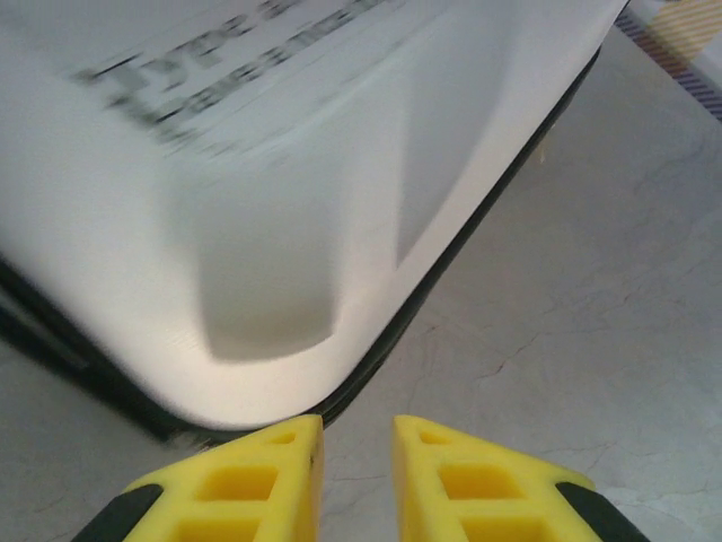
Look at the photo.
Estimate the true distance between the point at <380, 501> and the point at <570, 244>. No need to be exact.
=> 265 mm
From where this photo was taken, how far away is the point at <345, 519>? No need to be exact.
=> 245 mm
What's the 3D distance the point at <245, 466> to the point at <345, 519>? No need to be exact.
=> 205 mm
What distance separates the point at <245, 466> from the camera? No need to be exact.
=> 70 mm
